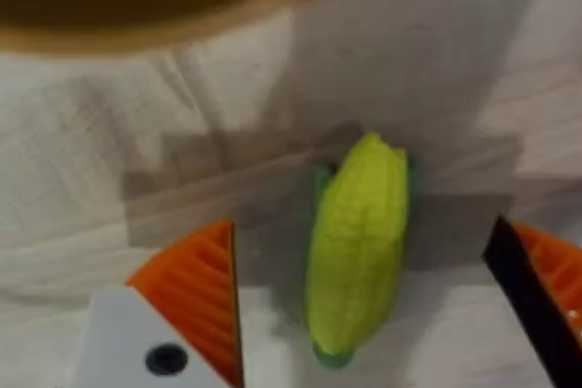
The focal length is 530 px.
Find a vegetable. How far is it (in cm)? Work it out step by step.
Position in the image: (357, 247)
Edge pixels: (309, 245), (402, 256)
Apparent size = sqrt((402 - 309)**2 + (256 - 245)**2) = 94 px
Physical size ~ 3.0 cm
Depth = focal length * physical size / apparent size = 530 * 3.0 / 94 = 16.9 cm
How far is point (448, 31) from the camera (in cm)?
17.0
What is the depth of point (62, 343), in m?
0.228
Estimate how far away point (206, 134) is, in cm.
18.4
